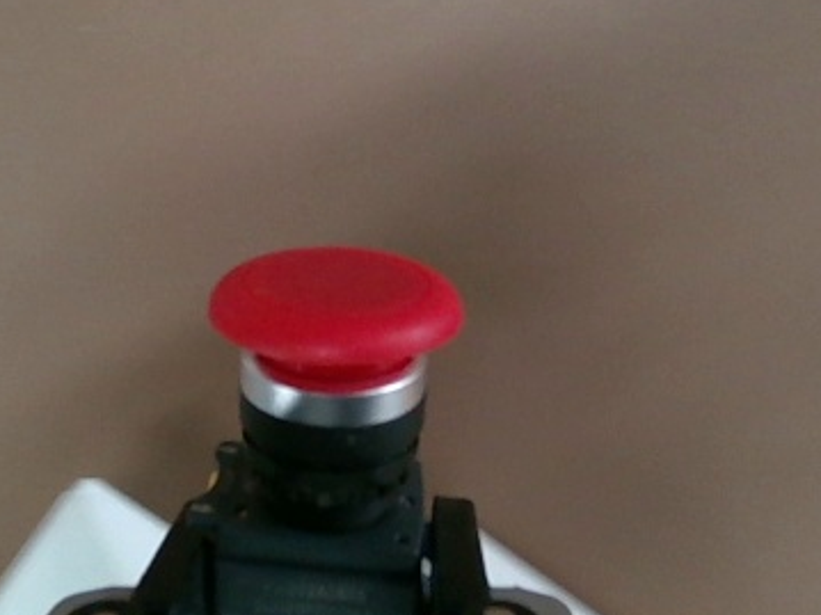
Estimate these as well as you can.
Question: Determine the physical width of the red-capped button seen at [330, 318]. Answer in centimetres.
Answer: 4.0 centimetres

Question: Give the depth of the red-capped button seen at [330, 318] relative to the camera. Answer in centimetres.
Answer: 13.4 centimetres

